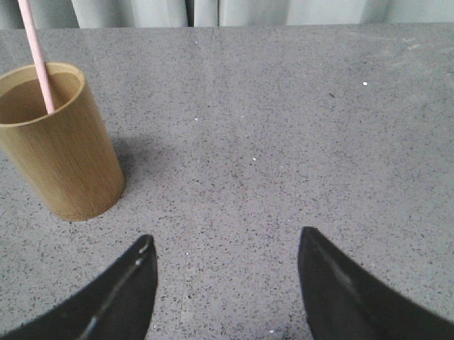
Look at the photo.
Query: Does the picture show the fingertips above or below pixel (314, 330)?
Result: Above
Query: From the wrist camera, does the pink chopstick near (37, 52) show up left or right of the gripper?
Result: Left
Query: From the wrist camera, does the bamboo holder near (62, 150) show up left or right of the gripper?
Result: Left
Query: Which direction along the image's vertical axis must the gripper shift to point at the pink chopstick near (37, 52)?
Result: Up
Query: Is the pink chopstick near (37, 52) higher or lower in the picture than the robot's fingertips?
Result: Higher
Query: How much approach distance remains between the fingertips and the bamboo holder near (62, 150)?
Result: 0.159 m
